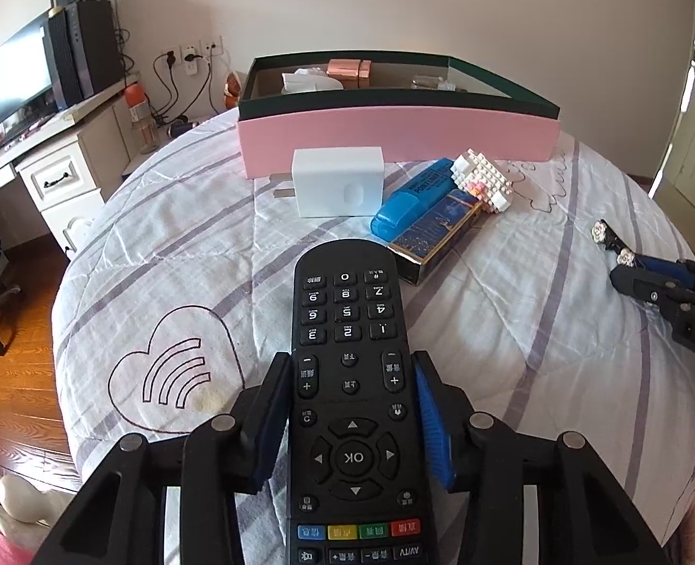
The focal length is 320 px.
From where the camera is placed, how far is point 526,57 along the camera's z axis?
112.0 cm

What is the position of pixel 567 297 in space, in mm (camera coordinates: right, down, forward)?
(115, 8, 140)

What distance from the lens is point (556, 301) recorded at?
13.9 centimetres

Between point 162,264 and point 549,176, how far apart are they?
0.30m

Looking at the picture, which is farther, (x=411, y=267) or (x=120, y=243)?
(x=120, y=243)

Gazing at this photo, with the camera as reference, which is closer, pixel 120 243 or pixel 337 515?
pixel 337 515

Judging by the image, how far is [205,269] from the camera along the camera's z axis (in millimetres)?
152

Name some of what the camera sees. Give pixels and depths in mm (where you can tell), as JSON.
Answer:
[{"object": "blue card box", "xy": [431, 241], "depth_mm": 149}, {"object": "white charger", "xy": [338, 189], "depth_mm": 168}, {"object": "black remote control", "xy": [350, 405], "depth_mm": 100}, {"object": "clip", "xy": [604, 235], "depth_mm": 164}, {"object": "blue marker", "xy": [410, 201], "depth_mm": 172}, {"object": "desk", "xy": [44, 144]}]

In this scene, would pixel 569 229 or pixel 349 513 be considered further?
pixel 569 229

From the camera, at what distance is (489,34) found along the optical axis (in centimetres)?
102.9

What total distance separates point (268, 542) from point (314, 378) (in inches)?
2.33

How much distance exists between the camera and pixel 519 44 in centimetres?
106.5

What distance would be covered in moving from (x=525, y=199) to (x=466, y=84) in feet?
0.83

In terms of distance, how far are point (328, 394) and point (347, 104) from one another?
18.3 cm

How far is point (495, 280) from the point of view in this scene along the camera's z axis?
0.15 metres

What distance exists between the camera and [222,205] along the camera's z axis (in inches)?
7.51

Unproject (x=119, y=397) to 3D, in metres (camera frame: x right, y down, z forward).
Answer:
(-0.095, 0.048, 0.103)

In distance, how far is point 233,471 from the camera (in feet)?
0.21
